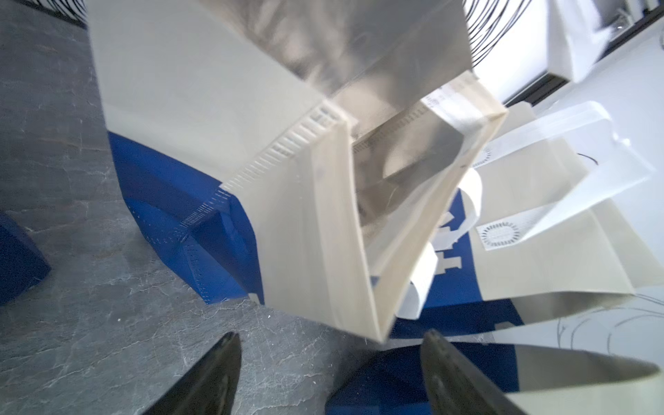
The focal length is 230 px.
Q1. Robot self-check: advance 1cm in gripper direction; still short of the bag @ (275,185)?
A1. yes

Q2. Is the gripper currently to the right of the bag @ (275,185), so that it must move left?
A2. yes

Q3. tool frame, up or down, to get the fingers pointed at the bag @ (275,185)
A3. up

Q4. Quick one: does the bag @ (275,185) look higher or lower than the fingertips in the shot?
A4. higher

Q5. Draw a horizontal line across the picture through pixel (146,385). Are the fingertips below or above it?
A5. above

